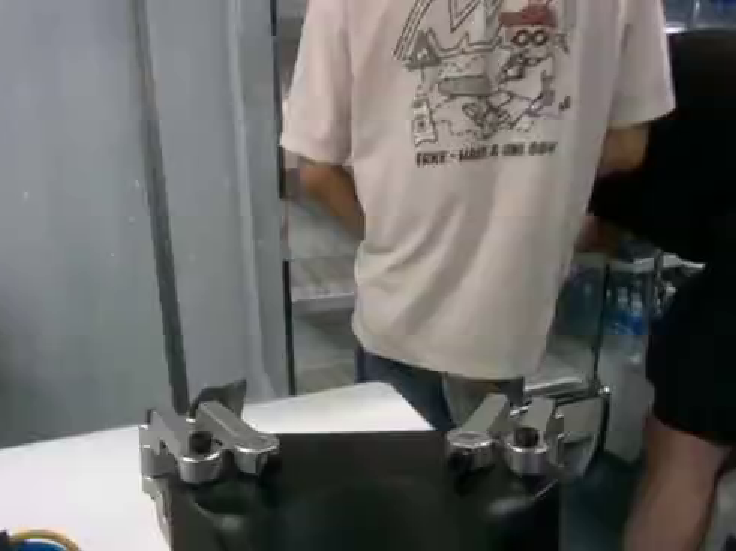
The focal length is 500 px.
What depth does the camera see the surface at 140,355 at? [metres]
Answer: About 1.77 m.
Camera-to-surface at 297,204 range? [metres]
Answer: About 1.67 m.
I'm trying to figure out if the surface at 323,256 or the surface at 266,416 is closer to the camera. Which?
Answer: The surface at 266,416.
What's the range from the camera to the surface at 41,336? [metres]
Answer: About 1.64 m.
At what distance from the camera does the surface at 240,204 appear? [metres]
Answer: About 1.79 m.
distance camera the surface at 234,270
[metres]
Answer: About 1.83 m.
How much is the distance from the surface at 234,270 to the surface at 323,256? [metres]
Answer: About 0.36 m.
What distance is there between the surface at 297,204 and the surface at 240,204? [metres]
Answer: About 0.26 m.
